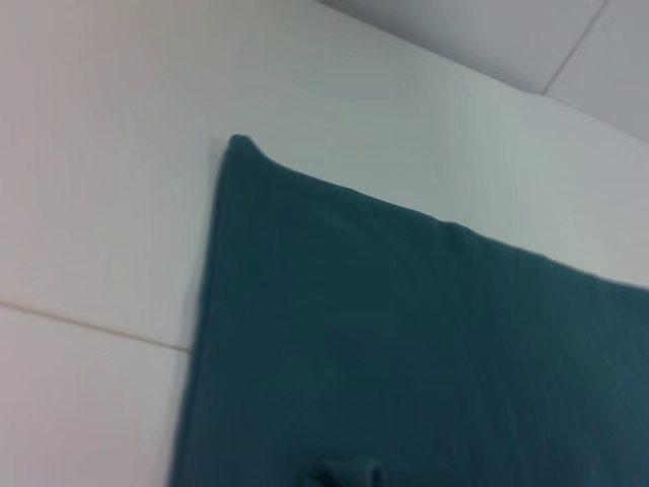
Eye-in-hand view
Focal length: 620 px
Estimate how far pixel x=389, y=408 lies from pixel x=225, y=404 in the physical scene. 3.5 inches
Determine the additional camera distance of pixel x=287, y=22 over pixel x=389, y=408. 13.7 inches
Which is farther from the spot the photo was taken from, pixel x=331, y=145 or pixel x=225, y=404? Pixel x=331, y=145
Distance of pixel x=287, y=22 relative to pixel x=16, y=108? 14.3 inches
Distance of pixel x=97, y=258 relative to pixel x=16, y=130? 4.2 inches
